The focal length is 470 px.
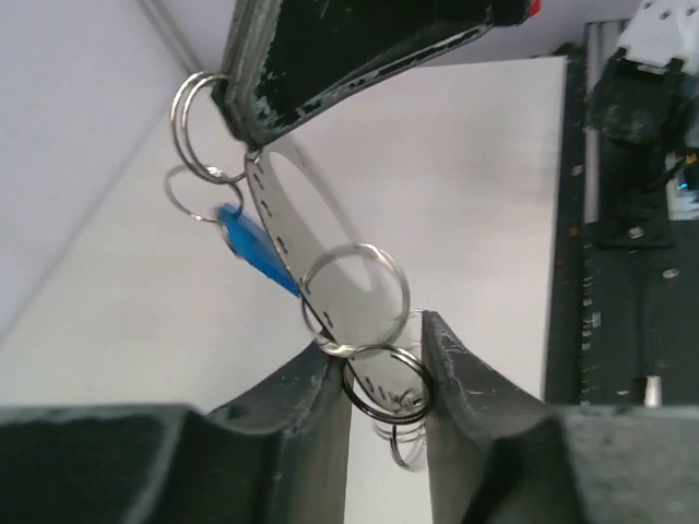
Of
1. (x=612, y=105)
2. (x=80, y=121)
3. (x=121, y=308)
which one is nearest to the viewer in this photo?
(x=612, y=105)

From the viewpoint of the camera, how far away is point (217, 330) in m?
0.574

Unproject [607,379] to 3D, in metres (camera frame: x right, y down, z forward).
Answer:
(0.228, 0.104, 0.392)

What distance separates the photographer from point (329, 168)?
2.212 ft

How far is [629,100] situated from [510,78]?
299 mm

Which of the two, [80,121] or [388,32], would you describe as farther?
[80,121]

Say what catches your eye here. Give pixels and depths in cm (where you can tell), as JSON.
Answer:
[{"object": "small split ring", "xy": [387, 417]}, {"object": "table", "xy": [475, 197], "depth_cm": 56.0}]

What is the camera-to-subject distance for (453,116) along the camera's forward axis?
655 millimetres

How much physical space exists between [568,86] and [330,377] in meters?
0.659

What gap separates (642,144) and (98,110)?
79.7cm

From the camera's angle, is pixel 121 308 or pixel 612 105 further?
pixel 121 308

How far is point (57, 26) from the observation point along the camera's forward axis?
29.07 inches

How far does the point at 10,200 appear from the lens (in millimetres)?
693

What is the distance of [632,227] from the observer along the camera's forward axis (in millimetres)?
456

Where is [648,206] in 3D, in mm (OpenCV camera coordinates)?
(313, -58, 462)

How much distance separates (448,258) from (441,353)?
0.430m

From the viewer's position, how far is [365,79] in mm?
125

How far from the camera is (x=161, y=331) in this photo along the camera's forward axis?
1.975 feet
